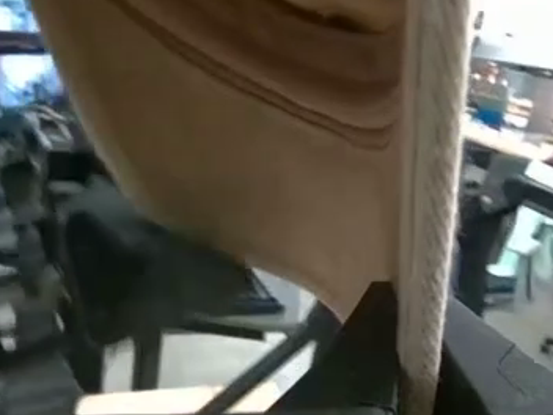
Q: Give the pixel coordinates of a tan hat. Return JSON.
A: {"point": [421, 337]}
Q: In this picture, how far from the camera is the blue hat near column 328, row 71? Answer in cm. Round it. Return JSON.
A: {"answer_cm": null}
